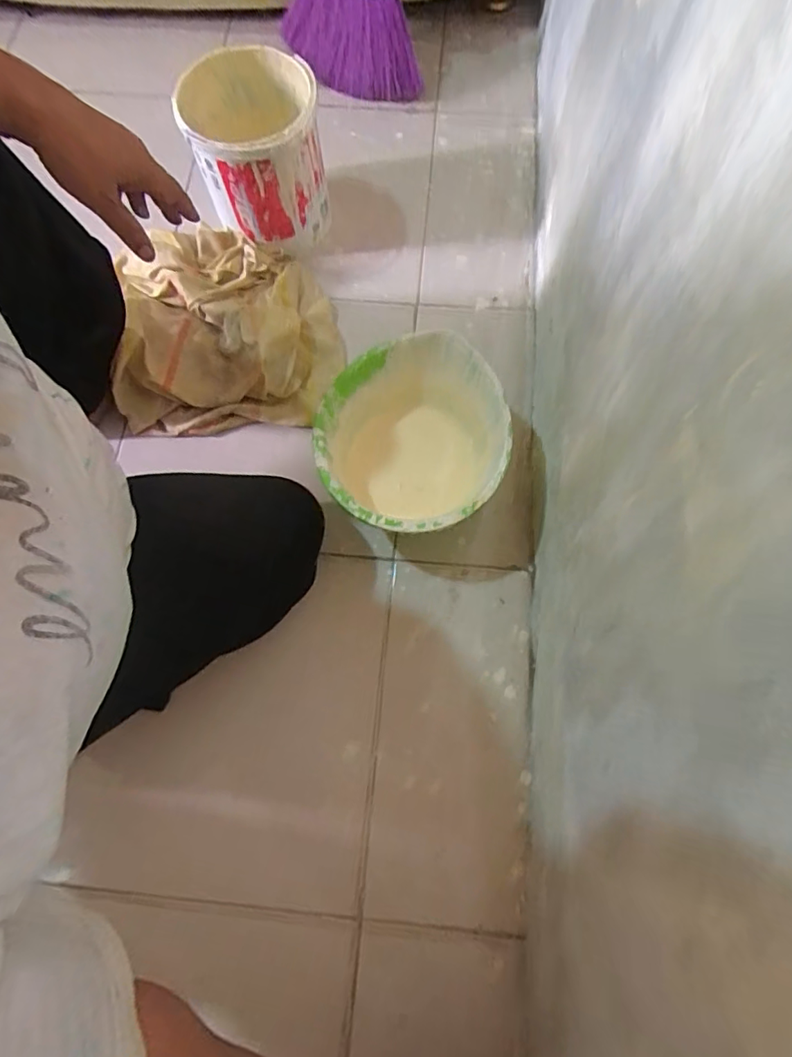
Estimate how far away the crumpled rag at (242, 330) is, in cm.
74.5
